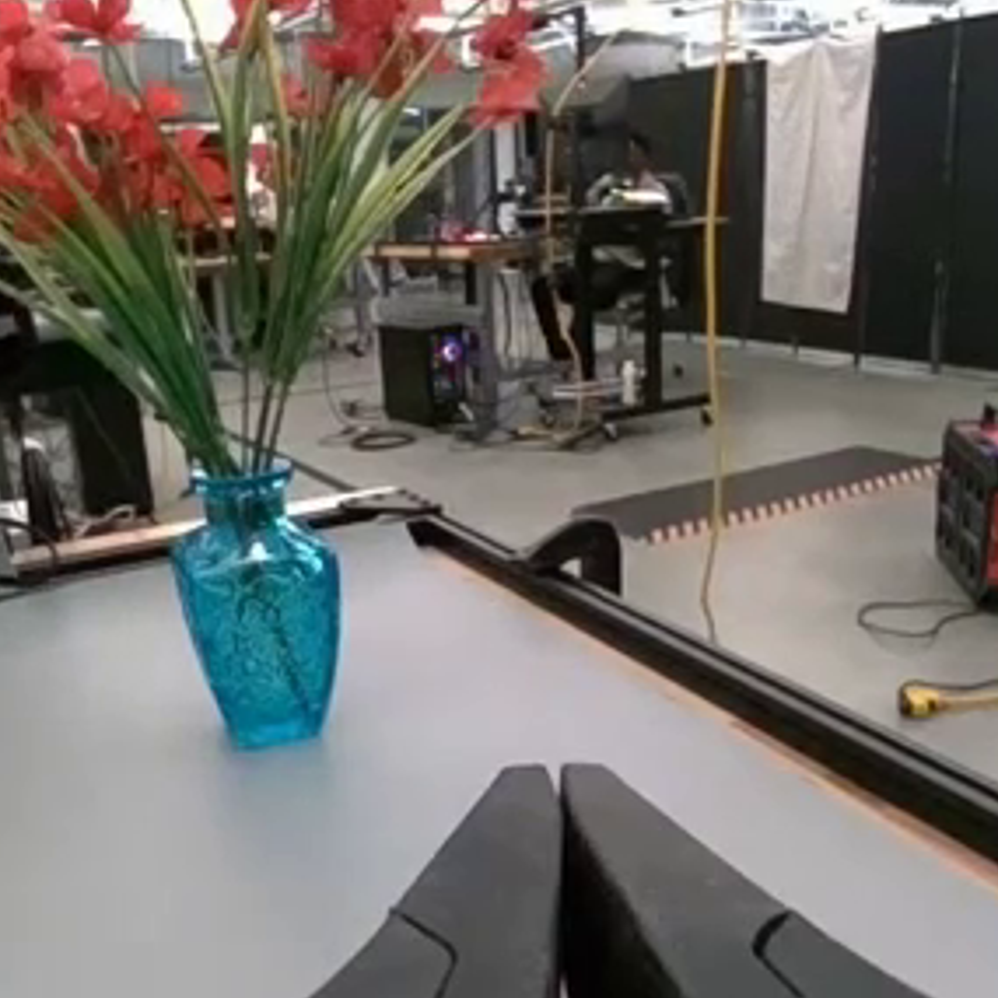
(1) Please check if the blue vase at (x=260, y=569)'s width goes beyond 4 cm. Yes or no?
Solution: Yes
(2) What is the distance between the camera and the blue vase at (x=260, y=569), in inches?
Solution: 20.5 in
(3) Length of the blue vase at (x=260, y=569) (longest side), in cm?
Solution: 12.7 cm
